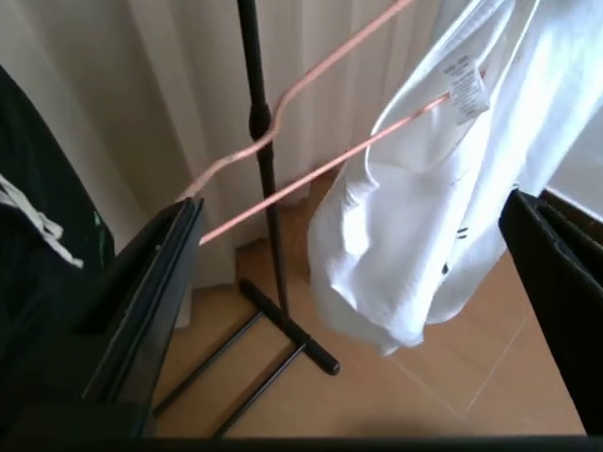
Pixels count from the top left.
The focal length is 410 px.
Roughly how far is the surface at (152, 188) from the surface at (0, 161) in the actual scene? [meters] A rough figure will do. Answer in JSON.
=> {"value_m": 0.53}
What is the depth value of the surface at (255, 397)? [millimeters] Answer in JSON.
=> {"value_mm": 1137}
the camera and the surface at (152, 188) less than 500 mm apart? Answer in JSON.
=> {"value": false}
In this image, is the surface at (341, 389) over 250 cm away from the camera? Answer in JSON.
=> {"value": false}
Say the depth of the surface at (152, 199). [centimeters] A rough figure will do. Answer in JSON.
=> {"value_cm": 94}
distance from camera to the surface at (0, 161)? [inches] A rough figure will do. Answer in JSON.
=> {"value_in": 15}
